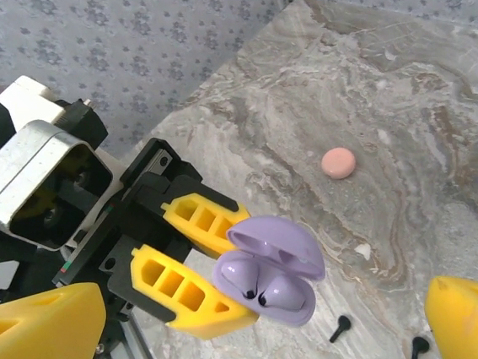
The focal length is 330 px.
Input: To head to the lavender earbud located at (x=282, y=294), should the pale pink disc move down or up in the image?
Output: down
Input: In the direction the gripper is pointing, would moving 7 centimetres take the fingertips beyond the lavender charging case located at (x=271, y=242)? Answer yes or no.
Output: yes
Input: What should the robot do to move the lavender charging case located at (x=271, y=242) to where the pale pink disc located at (x=339, y=160) is? Give the distances along the camera's left/right, up/down and forward/back. (in centimetres)
Output: right: 10.9 centimetres, up: 4.4 centimetres, forward: 33.7 centimetres
Input: To end up at the pale pink disc, does the lavender earbud have to move farther from the camera or closer to it?
Output: farther
